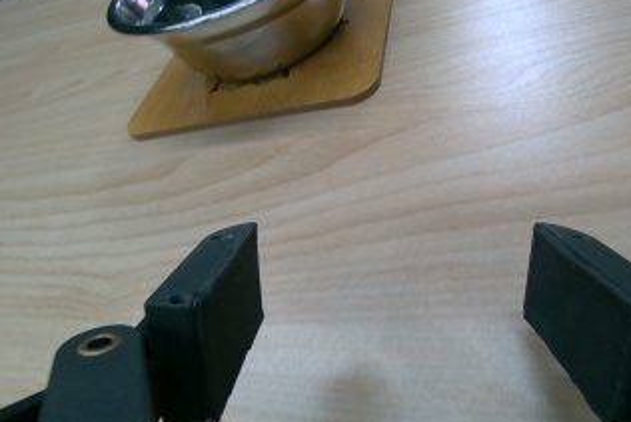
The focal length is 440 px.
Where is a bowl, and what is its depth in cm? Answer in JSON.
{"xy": [238, 27], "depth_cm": 17.8}
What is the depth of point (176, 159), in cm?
20.6
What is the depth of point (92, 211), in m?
0.20
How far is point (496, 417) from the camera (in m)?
0.10
